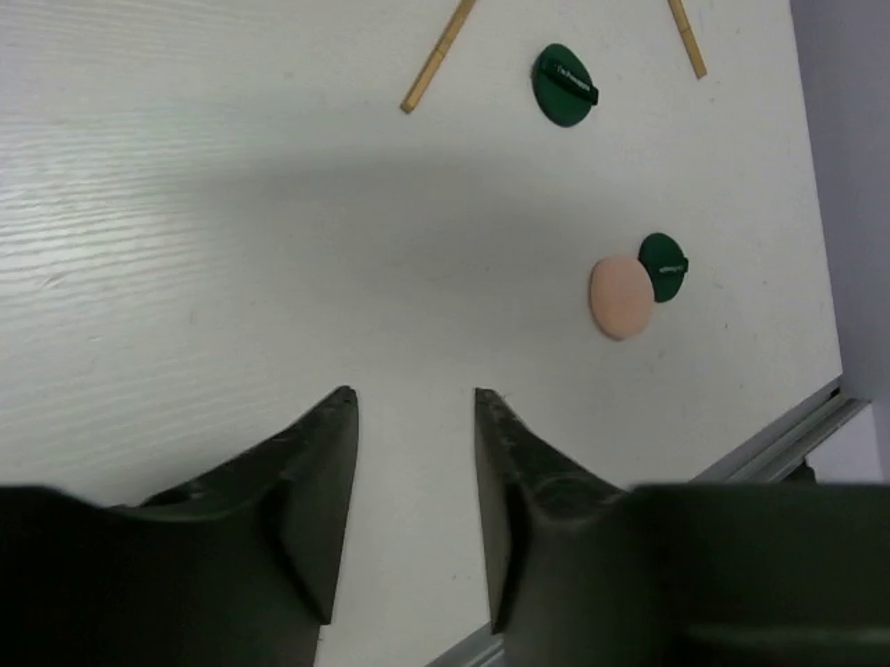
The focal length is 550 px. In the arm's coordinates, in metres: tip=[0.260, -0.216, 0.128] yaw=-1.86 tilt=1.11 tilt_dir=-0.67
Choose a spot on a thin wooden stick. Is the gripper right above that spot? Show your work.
Thin wooden stick: at (412, 100)
Where the gripper would land: (270, 396)
Gap right in the picture ≈ 0.066 m
Gap up in the picture ≈ 0.154 m
Picture right, in the arm's axes = (cos(yaw), sin(yaw)) = (cos(-1.86), sin(-1.86)) = (-0.285, -0.958)
Picture up, in the arm's axes = (-sin(yaw), cos(yaw)) = (0.958, -0.285)
Move = gap right × picture right + gap up × picture up = 0.066 × (-0.285, -0.958) + 0.154 × (0.958, -0.285) = (0.129, -0.107) m
Goal = tip + move = (0.260, -0.216) + (0.129, -0.107) = (0.389, -0.323) m
Length of the move = √(0.129² + (-0.107)²) = 0.168 m
Lined up (within 0.02 m)? 0.168 ≥ 0.02, so no
